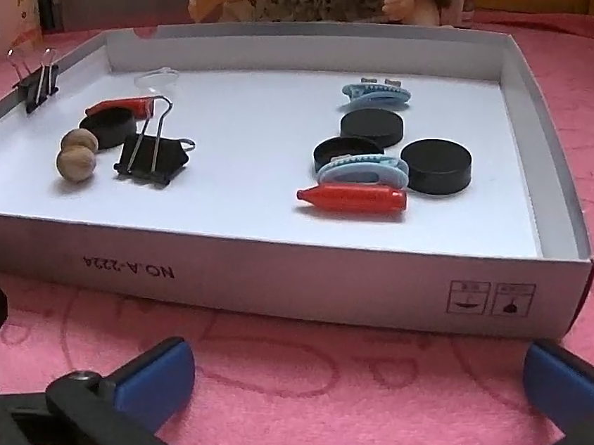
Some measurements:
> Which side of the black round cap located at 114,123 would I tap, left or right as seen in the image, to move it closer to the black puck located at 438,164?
Left
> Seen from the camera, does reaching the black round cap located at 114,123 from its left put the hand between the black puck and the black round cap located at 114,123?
No
